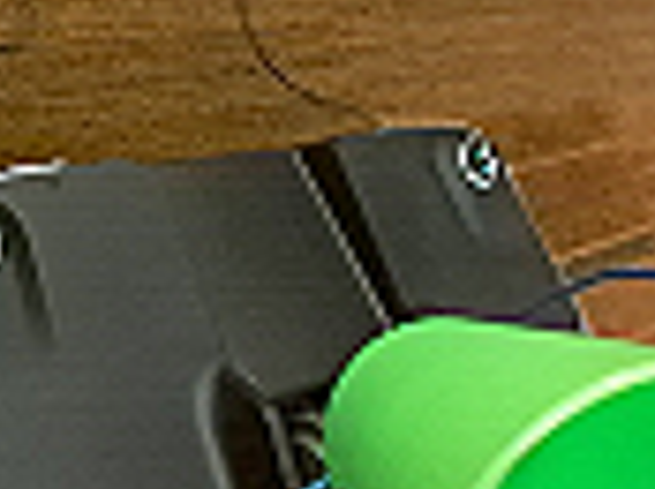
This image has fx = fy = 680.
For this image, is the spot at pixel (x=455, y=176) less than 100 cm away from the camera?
yep
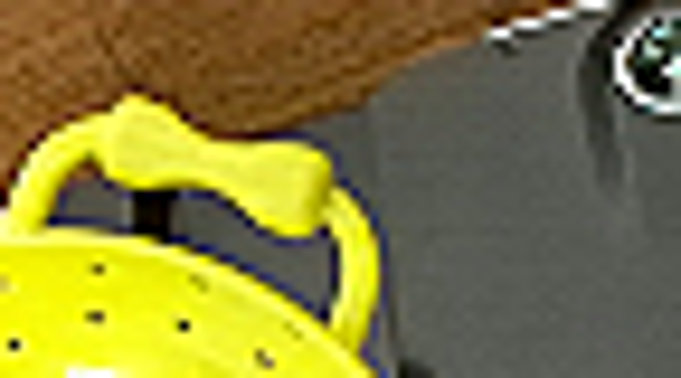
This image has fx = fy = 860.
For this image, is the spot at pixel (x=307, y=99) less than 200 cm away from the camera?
yep
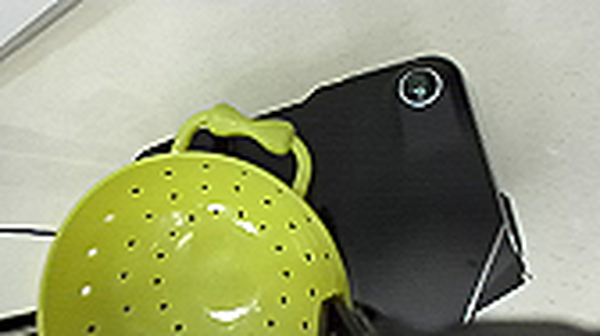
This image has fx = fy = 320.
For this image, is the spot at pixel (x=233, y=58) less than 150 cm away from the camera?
yep
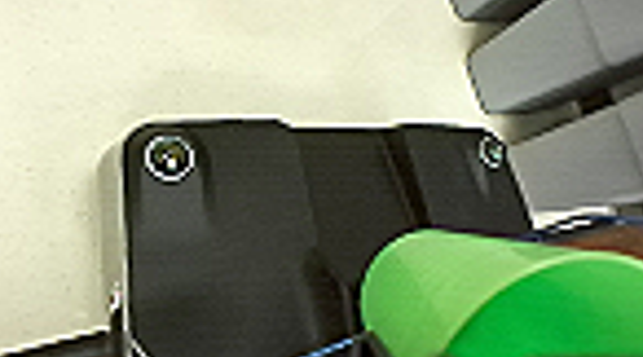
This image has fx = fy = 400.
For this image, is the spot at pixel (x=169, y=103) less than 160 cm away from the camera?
yep
